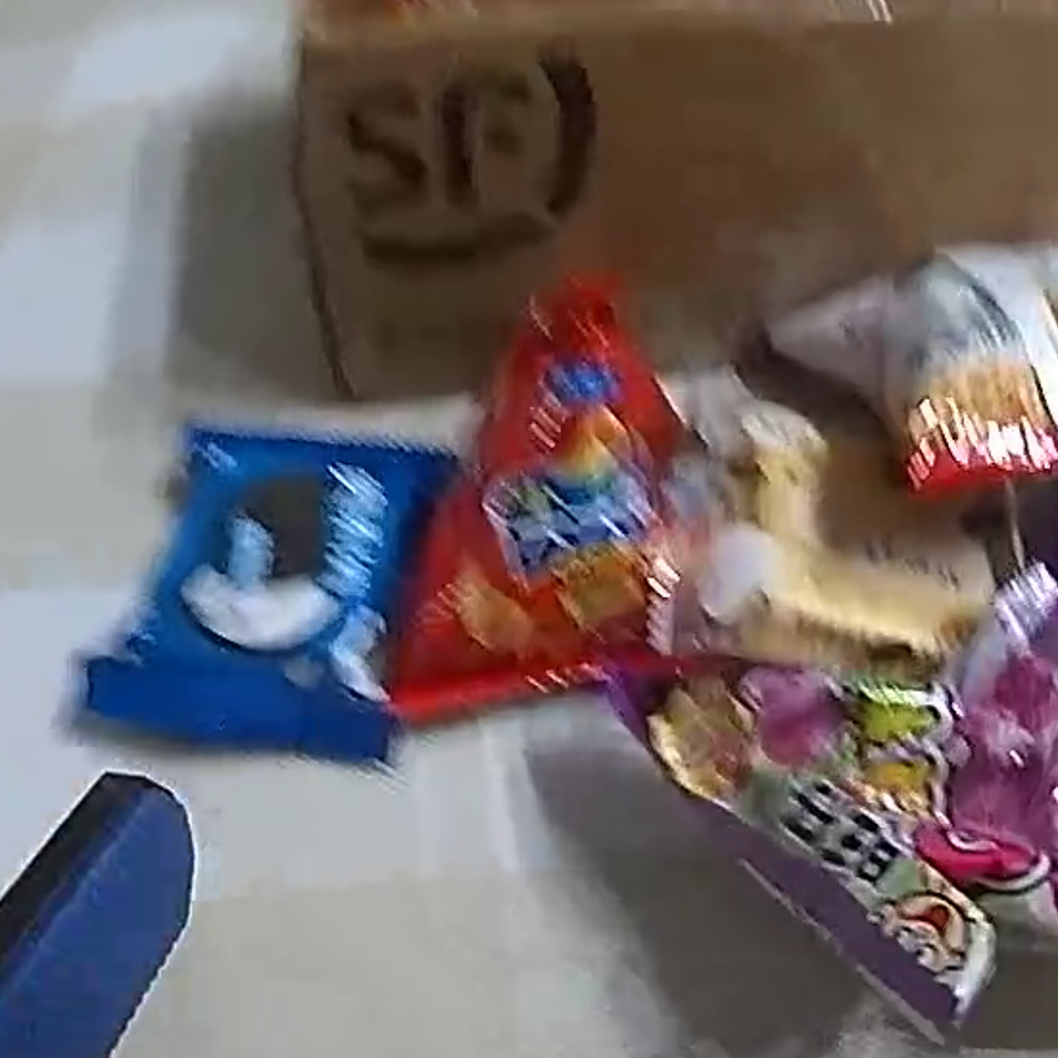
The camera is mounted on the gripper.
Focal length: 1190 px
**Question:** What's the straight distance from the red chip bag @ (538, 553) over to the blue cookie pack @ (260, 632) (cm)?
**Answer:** 5.5 centimeters.

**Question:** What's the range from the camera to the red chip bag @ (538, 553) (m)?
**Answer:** 0.220 meters.

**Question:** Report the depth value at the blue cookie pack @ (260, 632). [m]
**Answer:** 0.212 meters.

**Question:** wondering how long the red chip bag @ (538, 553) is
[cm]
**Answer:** 8.3 centimeters.

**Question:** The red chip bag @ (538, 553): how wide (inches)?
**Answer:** 1.7 inches.

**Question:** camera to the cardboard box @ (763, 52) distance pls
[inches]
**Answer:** 9.6 inches.

